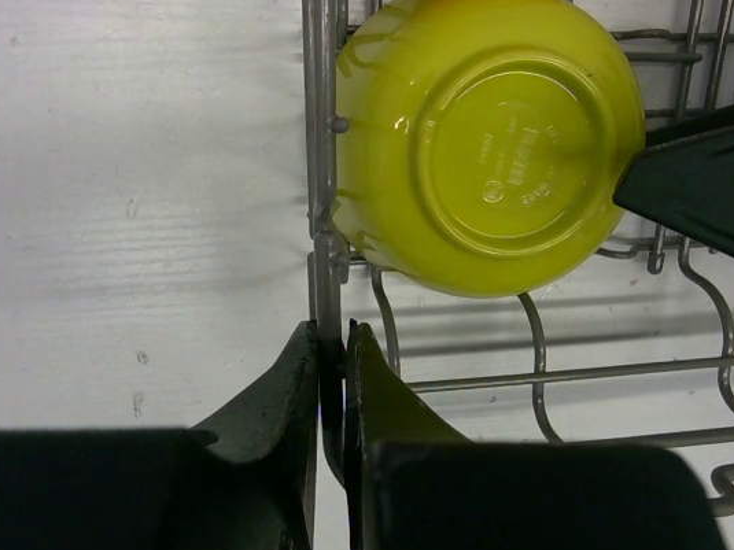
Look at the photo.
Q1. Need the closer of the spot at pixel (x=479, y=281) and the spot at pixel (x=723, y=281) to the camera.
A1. the spot at pixel (x=479, y=281)

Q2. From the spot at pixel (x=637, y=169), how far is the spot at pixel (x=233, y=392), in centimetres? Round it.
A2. 18 cm

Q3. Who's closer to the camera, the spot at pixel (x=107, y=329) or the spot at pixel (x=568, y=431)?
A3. the spot at pixel (x=107, y=329)

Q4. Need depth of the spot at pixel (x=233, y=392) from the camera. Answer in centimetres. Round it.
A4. 23 cm

